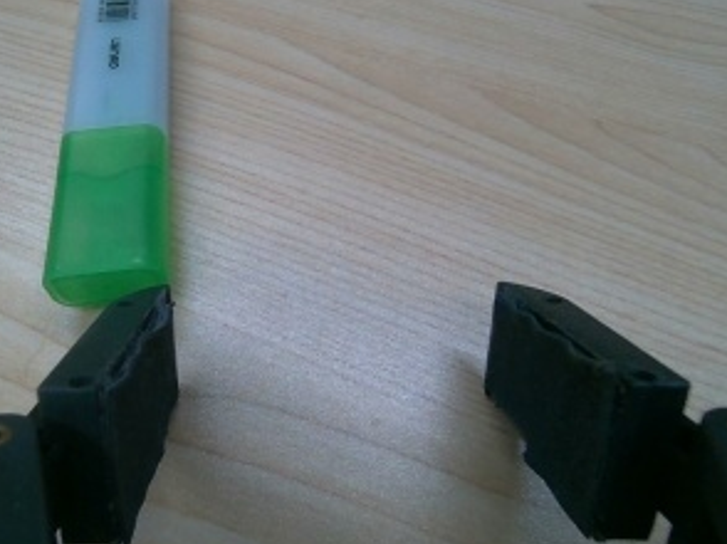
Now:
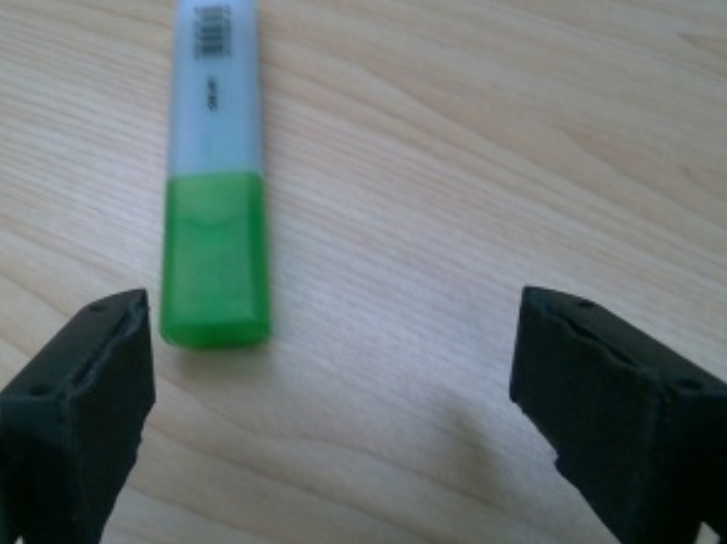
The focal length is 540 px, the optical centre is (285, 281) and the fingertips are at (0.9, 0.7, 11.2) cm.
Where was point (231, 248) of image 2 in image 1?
[125, 198]
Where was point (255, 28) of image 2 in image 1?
[168, 1]
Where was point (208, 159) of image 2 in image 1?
[106, 115]
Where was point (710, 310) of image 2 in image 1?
[627, 251]
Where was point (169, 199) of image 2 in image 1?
[62, 153]
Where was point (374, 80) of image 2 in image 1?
[290, 49]
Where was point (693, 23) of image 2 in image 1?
out of view
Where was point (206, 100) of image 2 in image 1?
[108, 59]
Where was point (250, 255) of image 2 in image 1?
[146, 205]
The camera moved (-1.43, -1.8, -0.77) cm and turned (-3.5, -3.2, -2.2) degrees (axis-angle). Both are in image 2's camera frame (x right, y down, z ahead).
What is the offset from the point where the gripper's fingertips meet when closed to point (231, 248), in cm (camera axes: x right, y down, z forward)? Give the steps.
Match in image 1: (125, 198)
Lens distortion: small
Without the rotation = (125, 198) rotated by (3.5, 3.2, 2.2) degrees = (160, 160)
Shift in y = 160 - 248 = -88 px
Pixels from centre = 160 - 281 = -121 px
Depth = (focal length × move down - pixels from centre × move ahead) / shift = (540 × (-1.8) - (-121) × (-0.77)) / (-88) = (-972 - 93.17) / (-88) = -1065.17 / (-88) = 12.1 cm
Right of the camera = (x - centre x) × depth / focal length = (231 - 285) × 12.1 / 540 = -1.2 cm
Down from the camera = (y - centre y) × depth / focal length = (248 - 281) × 12.1 / 540 = -0.7 cm
Offset = (right, down, depth) - fingertips = (-1.2, -0.7, 12.1) - (0.9, 0.7, 11.2) = (-2.1, -1.4, 0.9) cm
Between the fingers? maybe
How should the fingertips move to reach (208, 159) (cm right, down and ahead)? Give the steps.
Match in image 1: (106, 115)
Lens distortion: small
Without the rotation = (106, 115) rotated by (3.5, 3.2, 2.2) degrees = (143, 75)
Shift in y = 75 - 159 = -84 px
Pixels from centre = 75 - 281 = -206 px
Depth = (focal length × move down - pixels from centre × move ahead) / shift = (540 × (-1.8) - (-206) × (-0.77)) / (-84) = (-972 - 158.62) / (-84) = -1130.62 / (-84) = 13.5 cm
Right of the camera = (x - centre x) × depth / focal length = (208 - 285) × 13.5 / 540 = -1.9 cm
Down from the camera = (y - centre y) × depth / focal length = (159 - 281) × 13.5 / 540 = -3.0 cm
Offset = (right, down, depth) - fingertips = (-1.9, -3.0, 13.5) - (0.9, 0.7, 11.2) = (-2.8, -3.7, 2.3) cm
Between the fingers? no
